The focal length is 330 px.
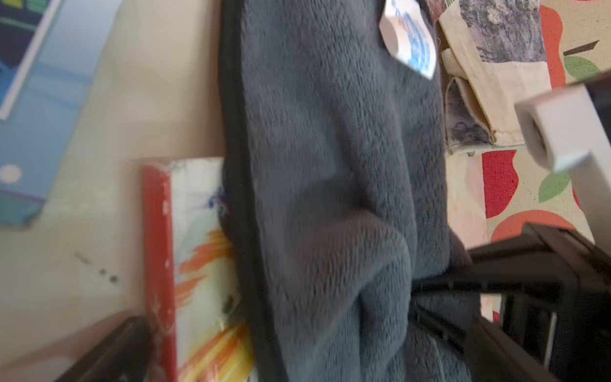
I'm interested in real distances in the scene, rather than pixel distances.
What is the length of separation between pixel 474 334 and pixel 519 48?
418 millimetres

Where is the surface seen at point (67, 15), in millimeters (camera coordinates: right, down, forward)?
(-58, -40, 76)

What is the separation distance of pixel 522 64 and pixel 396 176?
37.2 cm

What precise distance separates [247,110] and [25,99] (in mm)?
60

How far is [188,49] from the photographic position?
0.11m

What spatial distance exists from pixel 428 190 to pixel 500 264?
0.147 feet

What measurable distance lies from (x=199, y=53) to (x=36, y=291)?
82mm

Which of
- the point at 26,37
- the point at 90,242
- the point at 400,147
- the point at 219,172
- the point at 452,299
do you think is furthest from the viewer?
the point at 452,299

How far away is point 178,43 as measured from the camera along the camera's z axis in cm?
10.9

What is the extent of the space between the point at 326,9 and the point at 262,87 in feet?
0.13

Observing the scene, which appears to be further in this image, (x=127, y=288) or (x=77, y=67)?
(x=127, y=288)

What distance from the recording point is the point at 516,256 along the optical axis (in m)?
0.16

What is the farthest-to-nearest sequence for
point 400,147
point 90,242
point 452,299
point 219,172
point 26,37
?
point 452,299 → point 400,147 → point 219,172 → point 90,242 → point 26,37

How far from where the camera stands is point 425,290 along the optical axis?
0.526 feet

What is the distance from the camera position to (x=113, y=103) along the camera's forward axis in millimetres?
94

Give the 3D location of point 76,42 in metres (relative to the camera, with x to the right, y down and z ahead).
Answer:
(-0.057, -0.034, 0.077)

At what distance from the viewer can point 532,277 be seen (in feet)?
0.47

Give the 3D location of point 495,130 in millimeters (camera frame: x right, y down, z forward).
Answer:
(185, -56, 314)

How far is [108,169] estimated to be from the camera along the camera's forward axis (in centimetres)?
9.4

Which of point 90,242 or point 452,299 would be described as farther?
point 452,299

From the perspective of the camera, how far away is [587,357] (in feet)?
0.43

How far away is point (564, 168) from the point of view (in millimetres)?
126
